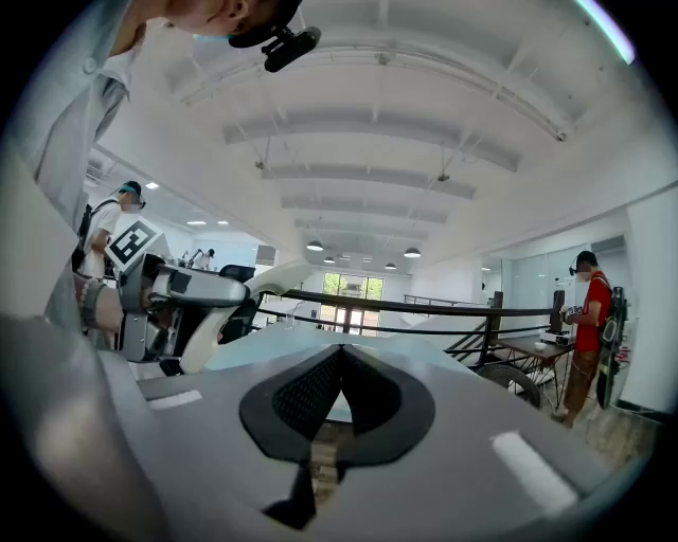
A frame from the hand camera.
> Report the depth value at the railing at pixel 425,308. Tell me briefly.
The railing at pixel 425,308 lies at roughly 125 cm from the camera.
